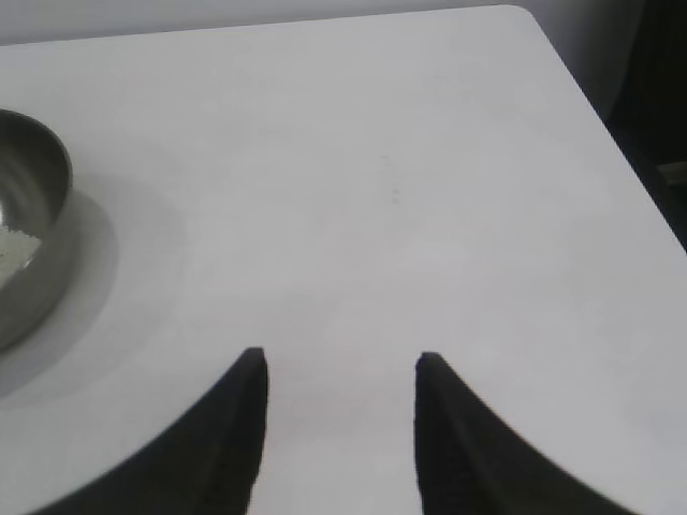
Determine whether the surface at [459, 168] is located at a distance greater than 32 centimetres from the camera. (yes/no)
yes
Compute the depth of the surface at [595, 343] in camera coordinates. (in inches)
around 14.2 inches
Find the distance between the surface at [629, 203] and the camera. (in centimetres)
around 43.7 centimetres
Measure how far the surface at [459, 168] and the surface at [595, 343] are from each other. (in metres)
around 0.181 metres
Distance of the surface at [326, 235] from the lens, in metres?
around 0.429 metres
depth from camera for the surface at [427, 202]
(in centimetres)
around 44.7 centimetres
